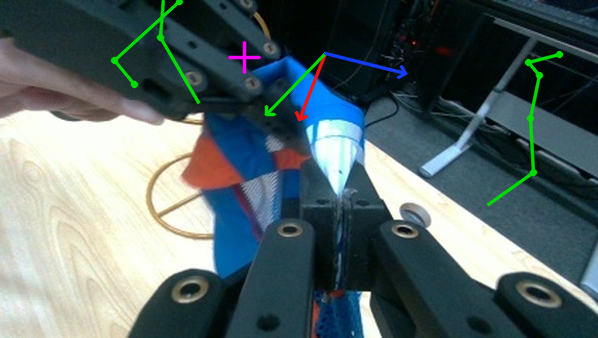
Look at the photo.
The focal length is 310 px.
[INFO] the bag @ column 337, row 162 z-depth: 10 cm
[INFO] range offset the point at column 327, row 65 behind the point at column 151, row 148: 121 cm
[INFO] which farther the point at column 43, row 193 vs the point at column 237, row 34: The point at column 43, row 193
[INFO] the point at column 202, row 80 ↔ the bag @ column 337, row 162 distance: 6 cm
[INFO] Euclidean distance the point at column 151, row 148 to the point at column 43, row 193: 14 cm
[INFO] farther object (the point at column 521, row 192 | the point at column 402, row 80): The point at column 402, row 80
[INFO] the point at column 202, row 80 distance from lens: 11 cm
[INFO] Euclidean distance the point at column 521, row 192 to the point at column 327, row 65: 120 cm
